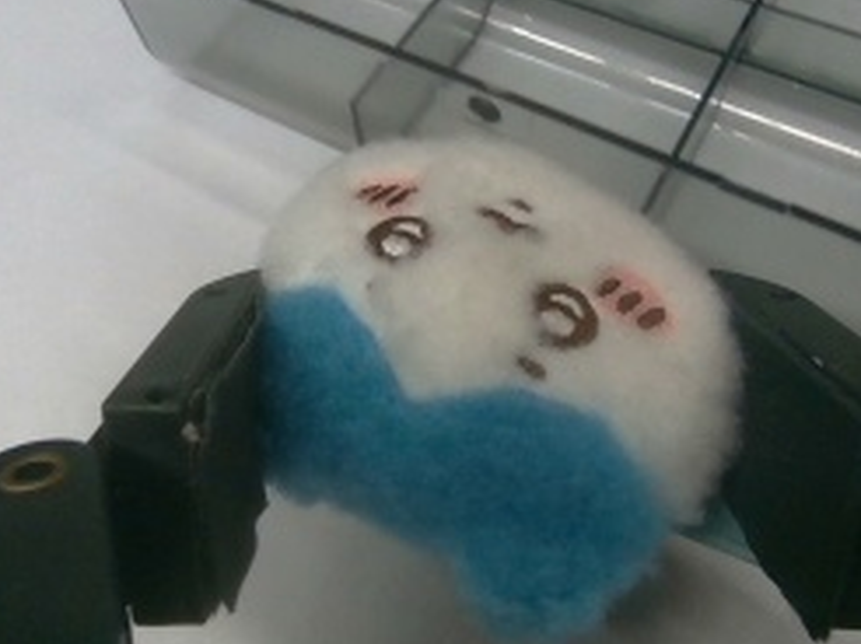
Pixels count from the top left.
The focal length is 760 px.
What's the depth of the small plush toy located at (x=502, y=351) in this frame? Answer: approximately 6.8 centimeters
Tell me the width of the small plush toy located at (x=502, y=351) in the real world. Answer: approximately 5.3 centimeters
